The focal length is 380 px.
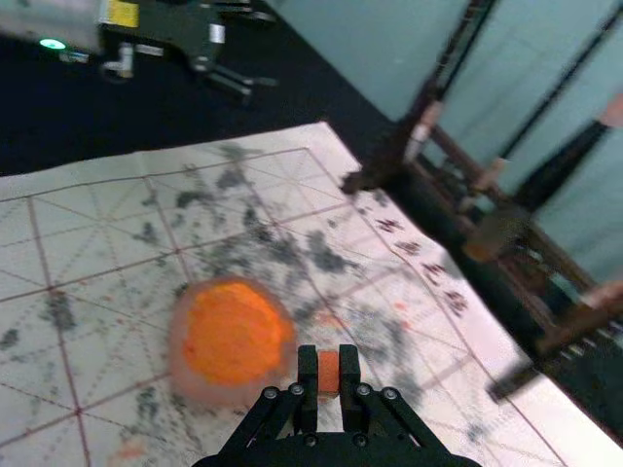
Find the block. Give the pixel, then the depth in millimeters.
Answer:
(328, 374), 150 millimeters

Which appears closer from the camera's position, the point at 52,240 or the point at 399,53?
the point at 52,240

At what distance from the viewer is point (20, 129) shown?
383 mm

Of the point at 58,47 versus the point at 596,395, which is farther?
the point at 596,395

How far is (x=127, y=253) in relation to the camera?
0.325 metres

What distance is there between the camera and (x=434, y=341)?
1.096 feet

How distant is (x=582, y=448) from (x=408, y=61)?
464 millimetres

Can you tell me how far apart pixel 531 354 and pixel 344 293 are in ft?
0.604

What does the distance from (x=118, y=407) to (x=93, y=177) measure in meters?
0.220

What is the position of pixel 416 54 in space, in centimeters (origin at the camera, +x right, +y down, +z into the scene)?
(14.2, -23.7, 50.4)

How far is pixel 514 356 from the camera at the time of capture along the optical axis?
34.6cm

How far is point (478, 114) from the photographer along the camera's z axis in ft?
1.496

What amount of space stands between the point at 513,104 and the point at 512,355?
0.267 m

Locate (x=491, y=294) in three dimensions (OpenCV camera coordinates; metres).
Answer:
(0.185, 0.062, 0.387)

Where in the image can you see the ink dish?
[232,336]

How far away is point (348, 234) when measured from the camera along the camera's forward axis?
15.68 inches

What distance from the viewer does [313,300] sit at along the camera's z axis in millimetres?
338

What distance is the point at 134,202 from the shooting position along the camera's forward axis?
360mm

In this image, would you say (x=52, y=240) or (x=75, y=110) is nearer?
(x=52, y=240)
